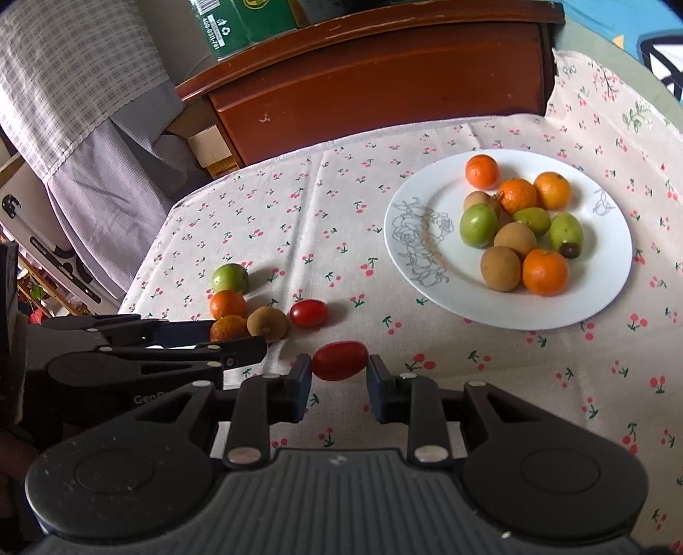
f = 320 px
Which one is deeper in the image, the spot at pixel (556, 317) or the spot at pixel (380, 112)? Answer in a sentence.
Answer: Out of the spot at pixel (380, 112) and the spot at pixel (556, 317), the one further from the camera is the spot at pixel (380, 112).
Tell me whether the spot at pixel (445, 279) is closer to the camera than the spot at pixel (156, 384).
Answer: no
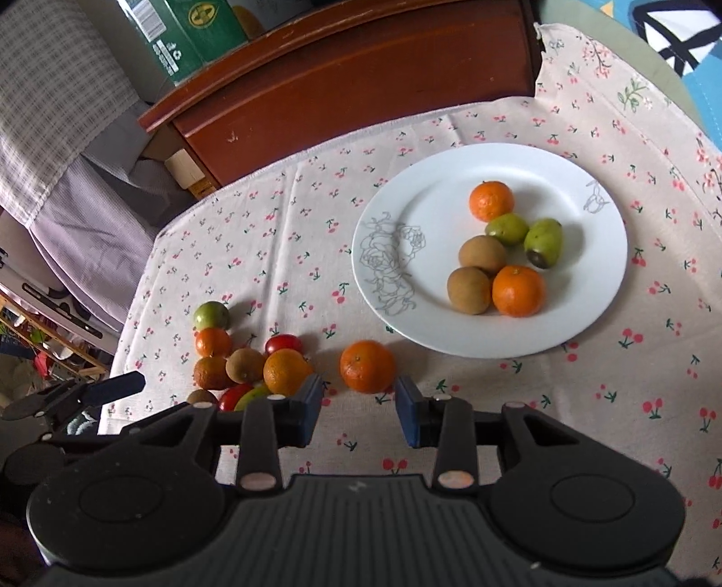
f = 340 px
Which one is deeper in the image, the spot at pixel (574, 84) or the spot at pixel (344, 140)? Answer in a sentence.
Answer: Out of the spot at pixel (344, 140) and the spot at pixel (574, 84), the one further from the camera is the spot at pixel (344, 140).
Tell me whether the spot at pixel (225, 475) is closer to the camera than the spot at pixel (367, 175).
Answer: yes
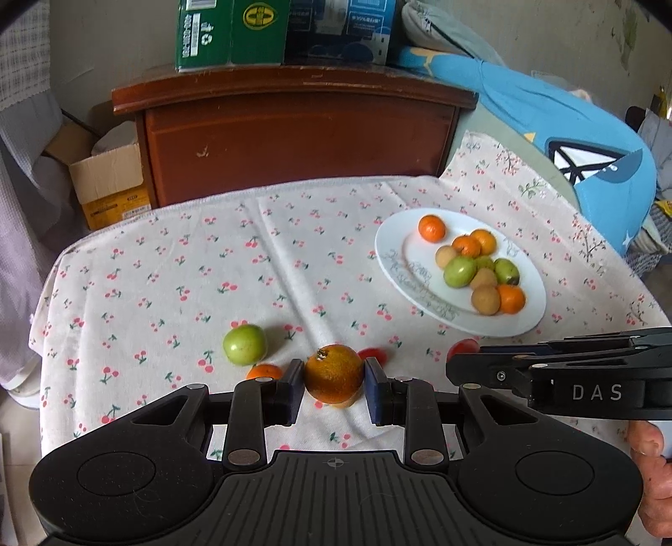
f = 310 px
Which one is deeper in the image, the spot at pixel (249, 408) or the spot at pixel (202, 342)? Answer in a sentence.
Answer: Out of the spot at pixel (202, 342) and the spot at pixel (249, 408), the one further from the camera is the spot at pixel (202, 342).
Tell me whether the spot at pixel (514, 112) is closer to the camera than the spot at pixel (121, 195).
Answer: yes
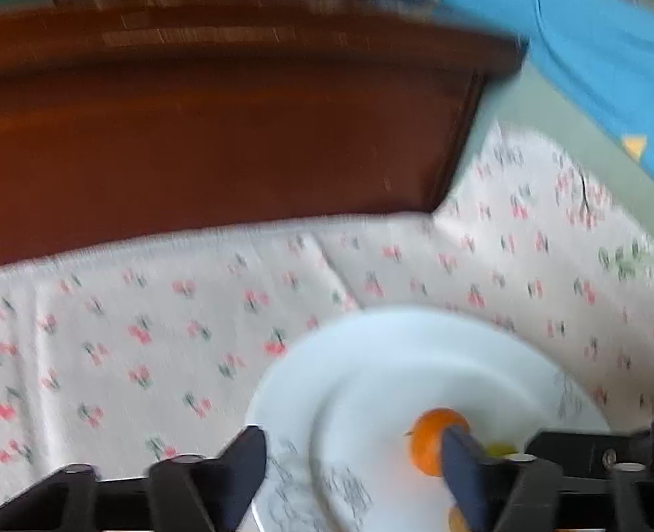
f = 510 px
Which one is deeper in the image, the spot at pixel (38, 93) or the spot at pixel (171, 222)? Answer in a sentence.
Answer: Out of the spot at pixel (171, 222) and the spot at pixel (38, 93), the one further from the camera is the spot at pixel (171, 222).
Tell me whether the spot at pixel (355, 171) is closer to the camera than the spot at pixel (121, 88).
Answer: no
